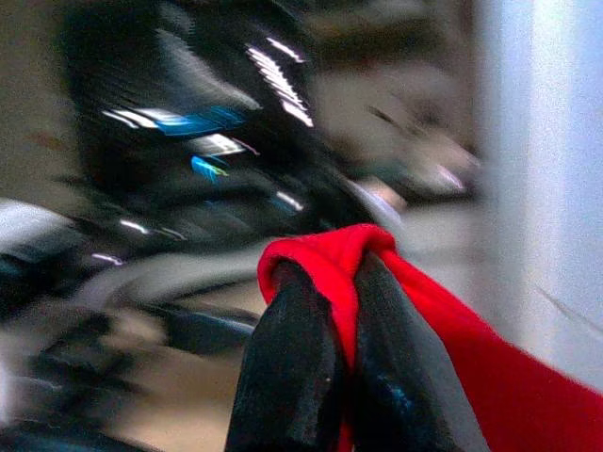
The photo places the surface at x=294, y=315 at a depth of 0.064 m.
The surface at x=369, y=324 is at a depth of 0.064 m.
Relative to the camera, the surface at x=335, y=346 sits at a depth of 0.062 m.
